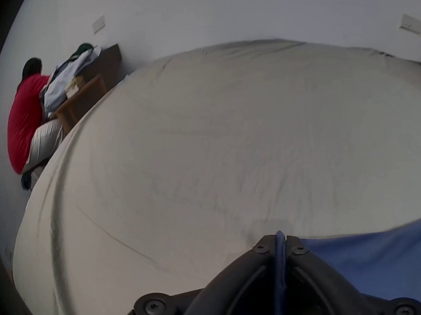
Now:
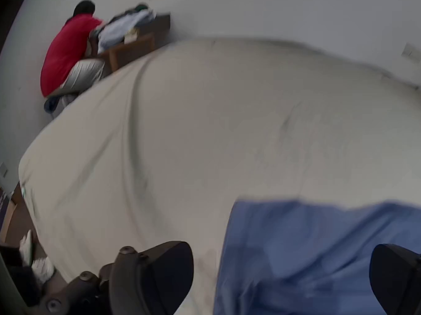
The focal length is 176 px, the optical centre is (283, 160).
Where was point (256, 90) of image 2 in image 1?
[198, 156]
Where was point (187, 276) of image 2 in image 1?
on the gripper
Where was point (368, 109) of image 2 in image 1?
[398, 133]
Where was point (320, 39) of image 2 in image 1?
[296, 27]
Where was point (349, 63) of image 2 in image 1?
[338, 49]
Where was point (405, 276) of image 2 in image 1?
on the gripper
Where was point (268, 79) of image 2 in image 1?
[222, 119]
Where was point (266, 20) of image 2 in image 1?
[224, 20]
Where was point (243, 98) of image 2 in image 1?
[173, 189]
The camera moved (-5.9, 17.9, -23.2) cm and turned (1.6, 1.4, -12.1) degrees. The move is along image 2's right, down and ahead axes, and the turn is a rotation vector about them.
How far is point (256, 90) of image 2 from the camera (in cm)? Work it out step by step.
Same point in image 1: (198, 156)
Lens distortion: too large to triangulate
Depth by eye ≈ 49.0 cm
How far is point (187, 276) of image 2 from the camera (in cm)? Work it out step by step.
Same point in image 1: it moves with the camera, so can't triangulate
Depth by eye ≈ 7.3 cm
